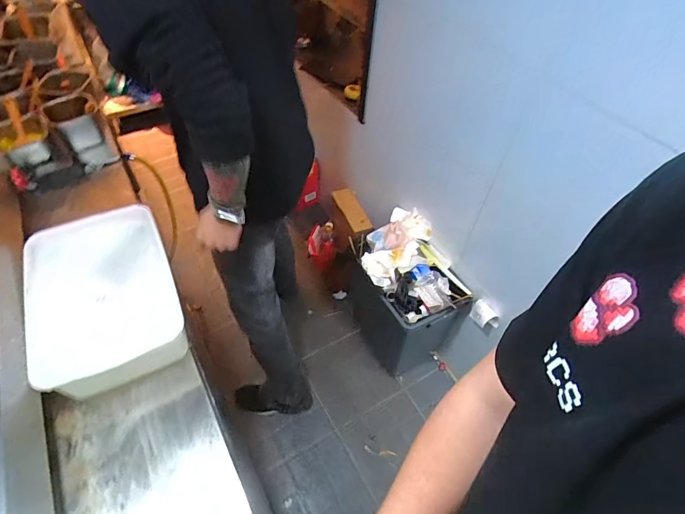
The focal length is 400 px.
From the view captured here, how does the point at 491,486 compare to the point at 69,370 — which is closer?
the point at 491,486

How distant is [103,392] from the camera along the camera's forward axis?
0.706 meters

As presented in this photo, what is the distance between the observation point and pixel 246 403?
1403 mm

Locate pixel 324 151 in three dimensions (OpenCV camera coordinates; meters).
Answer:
(-0.079, -0.456, 1.723)

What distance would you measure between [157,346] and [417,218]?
896 millimetres

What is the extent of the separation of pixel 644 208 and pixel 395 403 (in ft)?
4.198

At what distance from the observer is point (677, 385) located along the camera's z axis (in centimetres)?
21.8

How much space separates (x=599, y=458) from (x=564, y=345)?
3.13 inches

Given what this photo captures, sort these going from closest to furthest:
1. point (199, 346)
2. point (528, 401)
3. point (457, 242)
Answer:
point (528, 401) → point (457, 242) → point (199, 346)

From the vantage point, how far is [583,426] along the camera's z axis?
27.2 cm

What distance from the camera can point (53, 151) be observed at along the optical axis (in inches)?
43.24

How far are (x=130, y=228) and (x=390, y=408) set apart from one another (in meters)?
1.054

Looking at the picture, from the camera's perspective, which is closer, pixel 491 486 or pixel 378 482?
pixel 491 486

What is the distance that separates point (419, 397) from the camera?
4.711 ft

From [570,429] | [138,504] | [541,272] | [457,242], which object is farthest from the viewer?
[457,242]

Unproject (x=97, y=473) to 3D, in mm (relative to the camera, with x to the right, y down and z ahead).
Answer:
(-388, 343, 635)

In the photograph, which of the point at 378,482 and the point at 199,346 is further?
the point at 199,346

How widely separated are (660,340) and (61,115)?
130.5 cm

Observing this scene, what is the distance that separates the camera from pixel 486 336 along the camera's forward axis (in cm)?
122.3

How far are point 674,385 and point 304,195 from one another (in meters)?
1.804

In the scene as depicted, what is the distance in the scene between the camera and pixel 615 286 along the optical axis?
0.267 metres

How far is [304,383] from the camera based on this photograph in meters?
1.442

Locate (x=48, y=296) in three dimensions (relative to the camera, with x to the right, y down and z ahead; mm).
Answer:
(-522, 71, 712)
